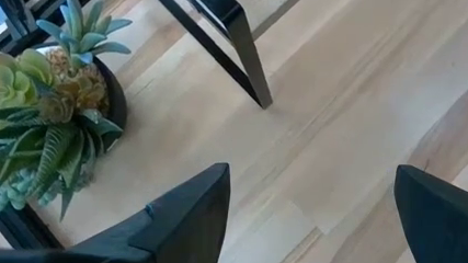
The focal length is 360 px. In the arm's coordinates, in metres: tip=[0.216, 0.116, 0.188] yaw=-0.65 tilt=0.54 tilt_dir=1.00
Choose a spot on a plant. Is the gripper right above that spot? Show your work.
Plant: pixel (81, 39)
Spot straight below the gripper: (311, 187)
Gap right in the picture ≈ -0.166 m
Gap up in the picture ≈ 0.105 m
Picture right, in the arm's axes = (cos(yaw), sin(yaw)) = (cos(-0.65), sin(-0.65)) = (0.796, -0.605)
Picture up, in the arm's axes = (-sin(yaw), cos(yaw)) = (0.605, 0.796)
Move = gap right × picture right + gap up × picture up = -0.166 × (0.796, -0.605) + 0.105 × (0.605, 0.796) = (-0.069, 0.184) m
Target = tip + move = (0.216, 0.116) + (-0.069, 0.184) = (0.147, 0.300) m
Distance to move = √((-0.069)² + 0.184²) = 0.197 m
Lined up (within 0.02 m)? 0.197 ≥ 0.02, so no
